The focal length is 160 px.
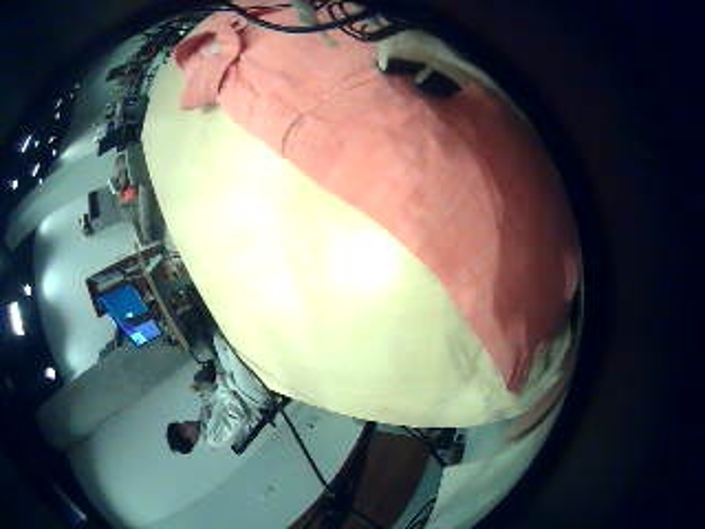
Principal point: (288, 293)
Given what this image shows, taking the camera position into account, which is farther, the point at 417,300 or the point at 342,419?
the point at 342,419

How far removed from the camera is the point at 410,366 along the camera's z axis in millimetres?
91

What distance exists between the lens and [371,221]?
0.073 meters

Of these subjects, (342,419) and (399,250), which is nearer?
(399,250)

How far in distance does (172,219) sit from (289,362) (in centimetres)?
31.0

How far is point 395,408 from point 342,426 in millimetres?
1589

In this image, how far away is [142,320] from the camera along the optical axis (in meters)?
0.887

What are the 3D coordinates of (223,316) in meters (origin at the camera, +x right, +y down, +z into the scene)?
(-0.110, 0.039, 0.268)

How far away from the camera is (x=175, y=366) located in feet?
5.990

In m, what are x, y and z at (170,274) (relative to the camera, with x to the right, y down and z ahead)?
(-2.190, -0.352, 2.667)

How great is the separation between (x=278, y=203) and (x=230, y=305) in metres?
0.165

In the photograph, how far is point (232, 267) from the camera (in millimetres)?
177

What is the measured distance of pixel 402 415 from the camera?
0.112 metres

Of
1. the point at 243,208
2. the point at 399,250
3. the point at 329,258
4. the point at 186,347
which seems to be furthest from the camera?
the point at 186,347

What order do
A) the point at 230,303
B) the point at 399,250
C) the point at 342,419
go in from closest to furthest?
the point at 399,250 < the point at 230,303 < the point at 342,419

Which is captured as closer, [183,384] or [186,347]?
[186,347]

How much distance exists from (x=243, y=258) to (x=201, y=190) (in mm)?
96

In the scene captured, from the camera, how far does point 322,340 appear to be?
13.5 centimetres

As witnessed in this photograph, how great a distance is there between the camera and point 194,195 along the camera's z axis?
6.43 inches

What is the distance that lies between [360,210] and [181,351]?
2580mm

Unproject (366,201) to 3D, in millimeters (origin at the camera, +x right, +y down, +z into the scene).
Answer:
(37, -43, 67)

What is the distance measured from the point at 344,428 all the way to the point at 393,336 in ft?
5.396

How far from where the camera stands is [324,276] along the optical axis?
0.106 m
